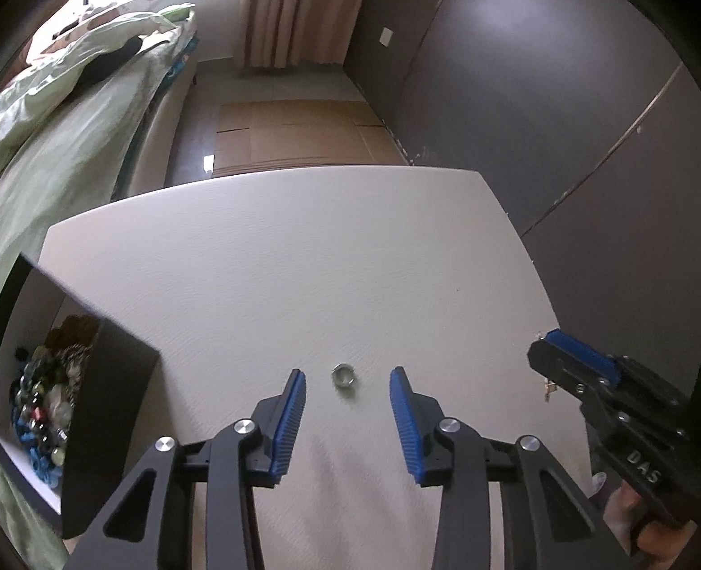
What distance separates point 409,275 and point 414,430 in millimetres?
123

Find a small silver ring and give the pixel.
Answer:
(343, 376)

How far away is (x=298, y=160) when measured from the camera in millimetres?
836

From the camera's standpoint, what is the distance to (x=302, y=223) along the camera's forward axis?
18.4 centimetres

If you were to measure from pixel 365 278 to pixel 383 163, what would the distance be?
0.86 metres

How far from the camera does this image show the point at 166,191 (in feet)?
0.56

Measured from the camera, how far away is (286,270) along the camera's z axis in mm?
166

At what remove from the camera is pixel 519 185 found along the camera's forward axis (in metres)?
0.54

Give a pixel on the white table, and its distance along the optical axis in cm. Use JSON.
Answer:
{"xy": [304, 265], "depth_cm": 17.0}

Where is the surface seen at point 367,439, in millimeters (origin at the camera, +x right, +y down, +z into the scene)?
(10, 83, 132)

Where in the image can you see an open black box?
(107, 400)

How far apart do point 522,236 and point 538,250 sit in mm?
58

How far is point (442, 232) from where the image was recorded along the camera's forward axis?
0.687 feet

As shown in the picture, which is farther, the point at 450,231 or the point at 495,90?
the point at 495,90

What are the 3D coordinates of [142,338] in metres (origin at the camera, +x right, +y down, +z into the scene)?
(-0.123, 0.029, 0.126)

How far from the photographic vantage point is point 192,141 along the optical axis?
791 mm

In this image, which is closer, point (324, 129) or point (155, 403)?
point (155, 403)

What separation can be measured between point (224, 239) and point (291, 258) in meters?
0.05

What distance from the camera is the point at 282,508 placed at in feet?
0.34

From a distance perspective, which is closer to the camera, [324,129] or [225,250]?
[225,250]
